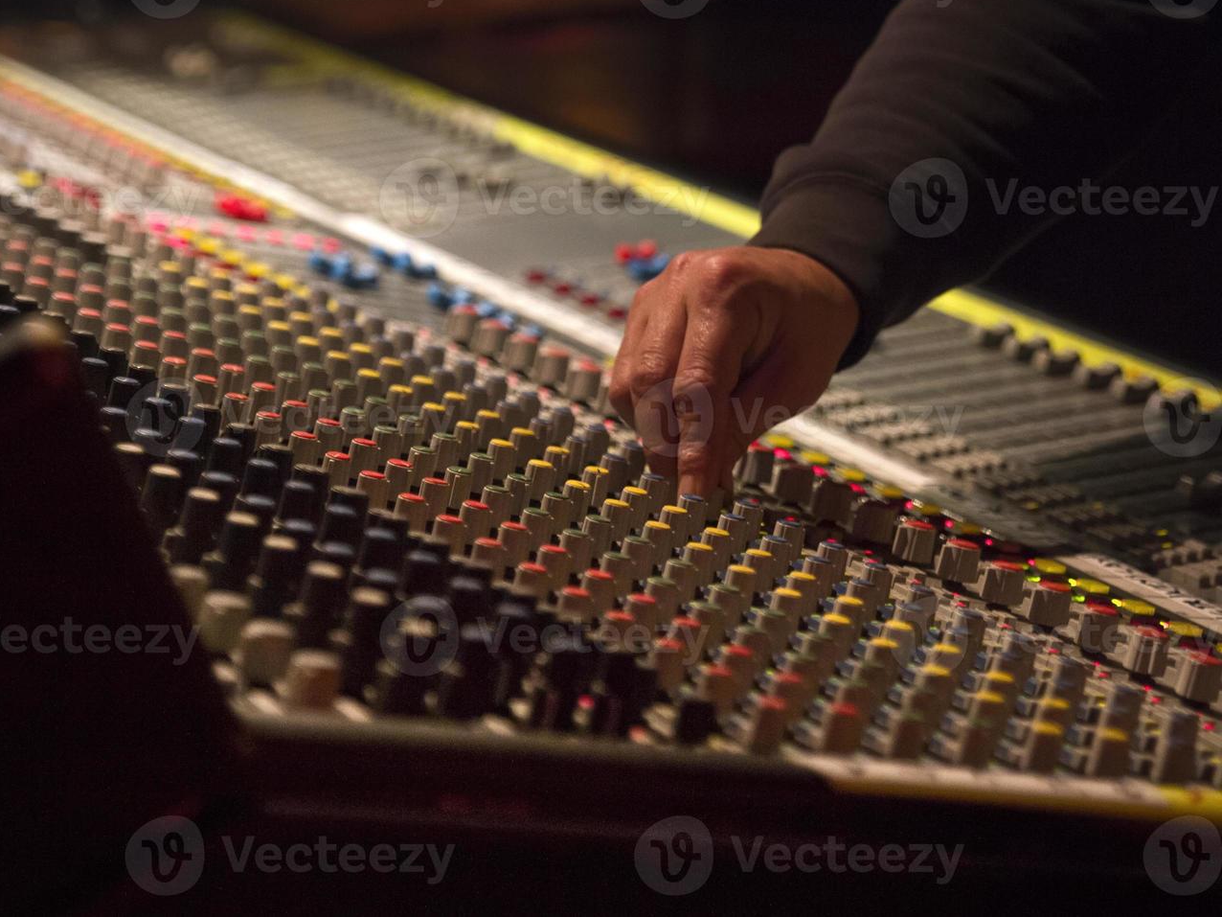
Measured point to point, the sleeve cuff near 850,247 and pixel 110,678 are 19 inches apart.
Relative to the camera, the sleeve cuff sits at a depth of 43 inches.
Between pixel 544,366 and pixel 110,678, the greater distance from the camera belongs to pixel 544,366.
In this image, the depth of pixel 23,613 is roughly 30 inches.
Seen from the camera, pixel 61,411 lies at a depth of 29 inches.
